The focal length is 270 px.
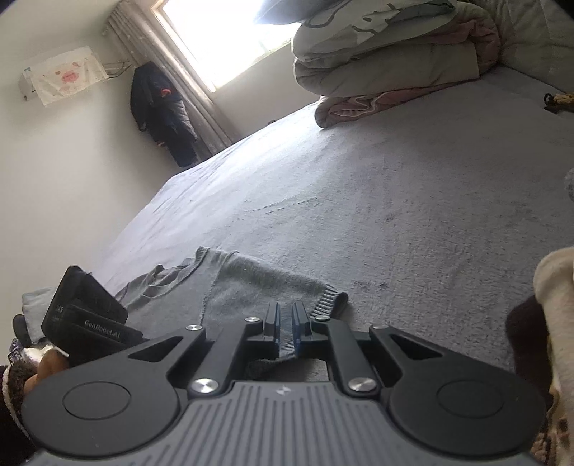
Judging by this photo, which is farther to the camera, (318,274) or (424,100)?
(424,100)

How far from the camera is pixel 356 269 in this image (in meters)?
0.217

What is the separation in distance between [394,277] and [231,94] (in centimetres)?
260.2

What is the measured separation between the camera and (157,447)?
36 mm

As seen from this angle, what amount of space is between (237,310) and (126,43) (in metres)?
3.207

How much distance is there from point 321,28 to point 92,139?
2317 millimetres

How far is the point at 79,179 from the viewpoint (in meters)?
1.705

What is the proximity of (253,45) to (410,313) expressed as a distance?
2.642 m

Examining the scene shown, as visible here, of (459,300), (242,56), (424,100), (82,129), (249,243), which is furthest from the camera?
(242,56)

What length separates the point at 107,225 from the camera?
189.2cm

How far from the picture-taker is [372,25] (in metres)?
0.370

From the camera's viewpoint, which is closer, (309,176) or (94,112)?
(309,176)

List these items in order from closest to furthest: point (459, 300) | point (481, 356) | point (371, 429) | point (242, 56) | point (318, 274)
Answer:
point (371, 429) → point (481, 356) → point (459, 300) → point (318, 274) → point (242, 56)

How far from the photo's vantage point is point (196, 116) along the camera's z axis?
2.264 meters

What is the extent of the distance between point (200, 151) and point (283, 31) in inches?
55.97

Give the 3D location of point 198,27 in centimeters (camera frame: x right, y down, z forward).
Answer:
(-85.5, -215.2, 191.1)

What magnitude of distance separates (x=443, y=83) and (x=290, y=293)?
1.808ft

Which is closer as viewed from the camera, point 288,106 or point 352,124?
point 352,124

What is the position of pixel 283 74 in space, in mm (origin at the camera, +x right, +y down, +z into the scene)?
(-7, -1484, 2014)

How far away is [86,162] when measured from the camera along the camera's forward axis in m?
1.765

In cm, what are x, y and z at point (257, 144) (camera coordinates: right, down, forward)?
(-10.6, -39.3, 102.1)

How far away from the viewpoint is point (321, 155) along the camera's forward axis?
493mm

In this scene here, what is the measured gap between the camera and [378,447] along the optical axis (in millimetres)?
38
